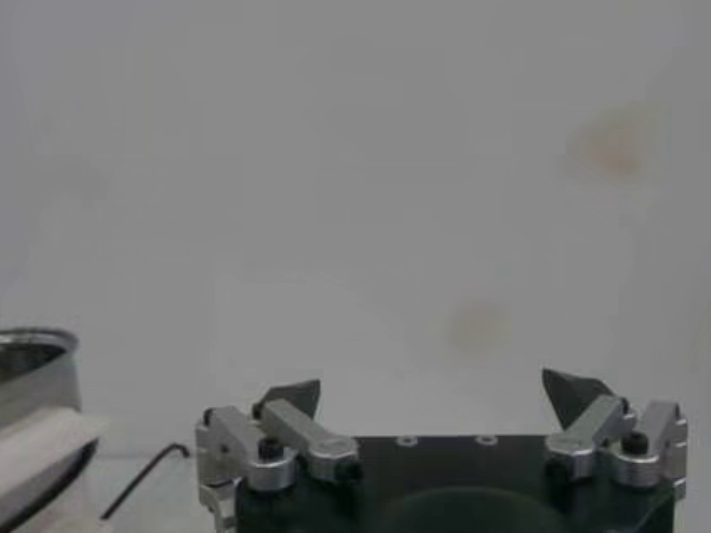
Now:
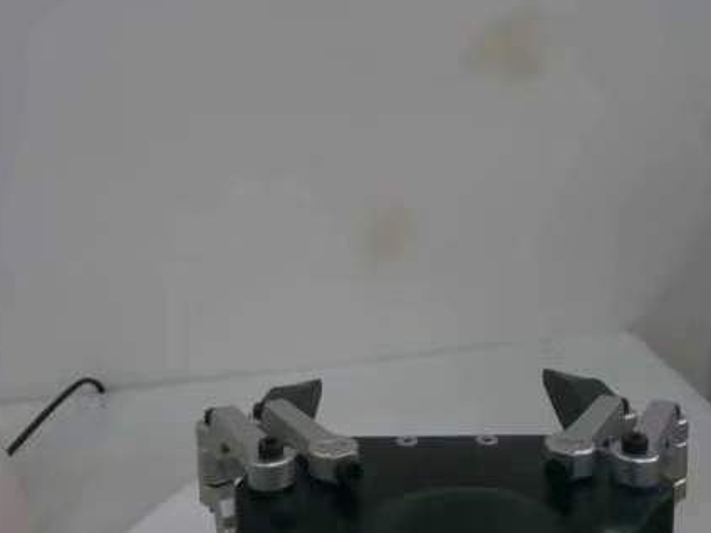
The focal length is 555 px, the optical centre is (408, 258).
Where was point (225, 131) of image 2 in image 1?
[324, 221]
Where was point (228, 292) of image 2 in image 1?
[315, 374]
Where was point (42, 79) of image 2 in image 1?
[165, 167]
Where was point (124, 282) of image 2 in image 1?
[219, 356]
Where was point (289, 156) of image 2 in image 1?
[383, 248]
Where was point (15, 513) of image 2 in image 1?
out of view
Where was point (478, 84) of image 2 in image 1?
[578, 187]
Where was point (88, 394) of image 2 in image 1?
[175, 459]
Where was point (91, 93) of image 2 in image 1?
[206, 180]
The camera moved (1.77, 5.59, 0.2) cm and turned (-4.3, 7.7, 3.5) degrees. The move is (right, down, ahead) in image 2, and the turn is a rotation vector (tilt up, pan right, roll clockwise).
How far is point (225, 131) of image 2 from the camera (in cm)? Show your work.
Match in image 1: (324, 221)
Lens distortion: small
Corrected for the turn = (324, 221) rotated by (4.3, -7.7, -3.5) degrees = (241, 185)
Parallax in y = 185 - 131 = 54 px
Pixels from centre = 185 - 258 = -73 px
Depth = (focal length × move down - pixels from centre × move ahead) / parallax = (555 × 5.59 - (-73) × 0.2) / 54 = (3102.45 - (-14.6)) / 54 = 3117.05 / 54 = 57.7 cm
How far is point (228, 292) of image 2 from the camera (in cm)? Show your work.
Match in image 1: (315, 374)
Lens distortion: small
Corrected for the turn = (315, 374) rotated by (4.3, -7.7, -3.5) degrees = (244, 342)
Parallax in y = 342 - 292 = 50 px
Pixels from centre = 342 - 258 = 84 px
Depth = (focal length × move down - pixels from centre × move ahead) / parallax = (555 × 5.59 - 84 × 0.2) / 50 = (3102.45 - 16.8) / 50 = 3085.65 / 50 = 61.7 cm
